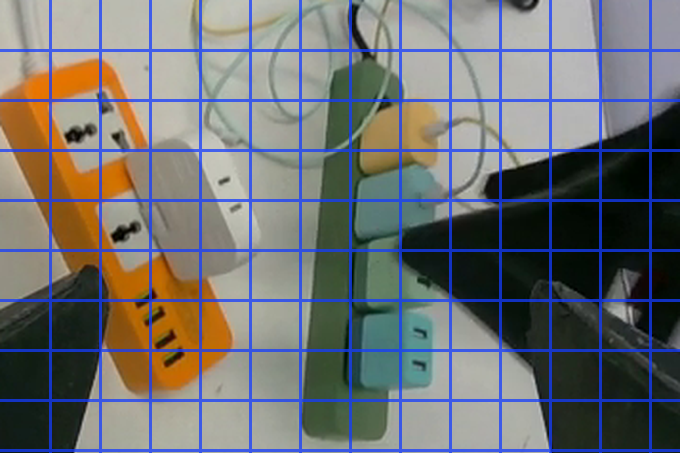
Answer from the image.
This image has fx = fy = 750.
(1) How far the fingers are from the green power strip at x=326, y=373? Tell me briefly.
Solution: About 301 millimetres.
